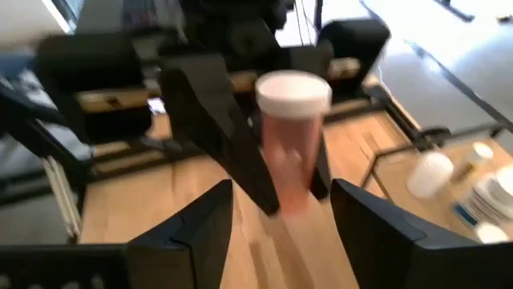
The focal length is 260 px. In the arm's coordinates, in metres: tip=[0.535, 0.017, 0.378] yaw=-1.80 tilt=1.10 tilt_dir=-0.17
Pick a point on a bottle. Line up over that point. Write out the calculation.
Bottle: at (292, 152)
Going straight down, the gripper lands at: (286, 190)
Error right in the picture ≈ 0.004 m
Error up in the picture ≈ 0.007 m
Picture right, in the arm's axes = (cos(yaw), sin(yaw)) = (cos(-1.80), sin(-1.80)) = (-0.227, -0.974)
Picture up, in the arm's axes = (-sin(yaw), cos(yaw)) = (0.974, -0.227)
Move = error right × picture right + error up × picture up = 0.004 × (-0.227, -0.974) + 0.007 × (0.974, -0.227) = (0.006, -0.005) m
Target = tip + move = (0.535, 0.017) + (0.006, -0.005) = (0.541, 0.012) m
Distance to move = √(0.006² + (-0.005)²) = 0.008 m
Already lined up (within 0.02 m)? 0.008 < 0.02, so yes
